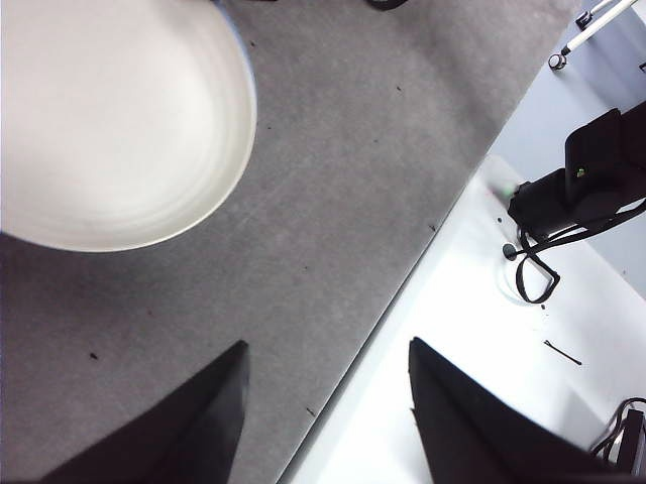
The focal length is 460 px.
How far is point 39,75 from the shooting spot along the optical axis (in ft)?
0.823

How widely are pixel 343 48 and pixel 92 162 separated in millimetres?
309

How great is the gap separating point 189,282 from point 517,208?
362 mm

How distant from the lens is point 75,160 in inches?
10.35

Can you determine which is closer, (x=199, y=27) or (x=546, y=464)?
(x=546, y=464)

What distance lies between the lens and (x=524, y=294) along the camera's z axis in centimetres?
49.3

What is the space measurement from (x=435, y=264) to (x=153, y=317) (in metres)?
0.264

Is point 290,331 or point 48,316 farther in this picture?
point 290,331

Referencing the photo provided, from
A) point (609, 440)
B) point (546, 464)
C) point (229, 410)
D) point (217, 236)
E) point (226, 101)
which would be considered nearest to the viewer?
point (546, 464)

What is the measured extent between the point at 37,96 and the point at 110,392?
0.183 metres

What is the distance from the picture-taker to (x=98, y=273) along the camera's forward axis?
0.312 metres

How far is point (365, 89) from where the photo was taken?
481mm

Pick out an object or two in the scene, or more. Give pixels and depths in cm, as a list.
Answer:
- white plate (111,121): 27.1 cm

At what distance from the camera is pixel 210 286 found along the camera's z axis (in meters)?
0.345

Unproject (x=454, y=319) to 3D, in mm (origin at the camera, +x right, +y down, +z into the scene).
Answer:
(119, 74, 441)

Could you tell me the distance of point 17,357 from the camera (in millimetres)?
278

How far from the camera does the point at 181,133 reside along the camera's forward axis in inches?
11.35

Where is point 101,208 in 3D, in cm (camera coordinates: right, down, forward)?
(-13.1, -2.0, 26.4)
